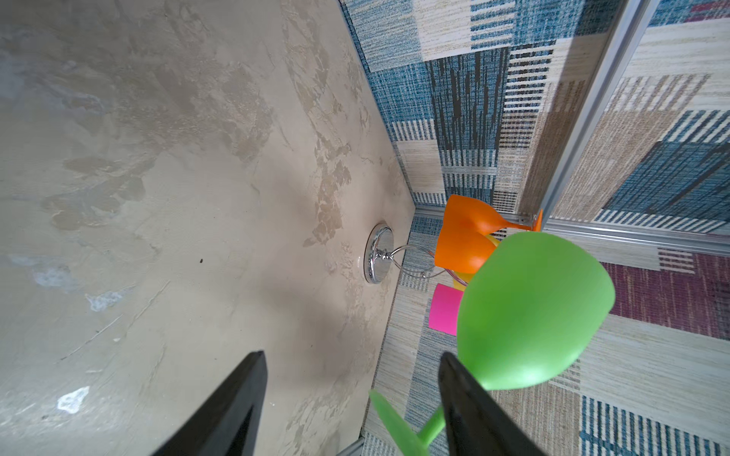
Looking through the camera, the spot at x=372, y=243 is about 61.8 centimeters away.
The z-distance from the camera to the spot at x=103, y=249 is 19.7 centimeters.
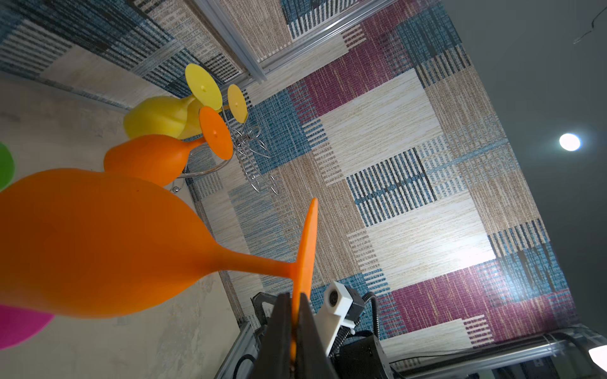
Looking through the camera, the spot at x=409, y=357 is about 66.8 centimeters away.
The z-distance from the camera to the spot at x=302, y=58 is 69.8 centimeters.
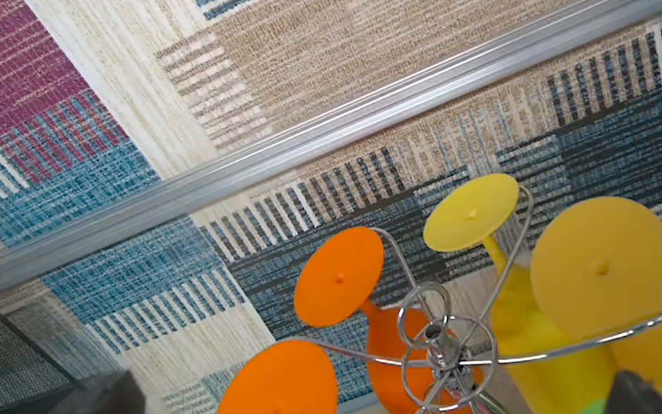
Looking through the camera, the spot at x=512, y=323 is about 35.4 centimeters away.
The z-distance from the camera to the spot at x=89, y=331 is 69.4 centimeters.
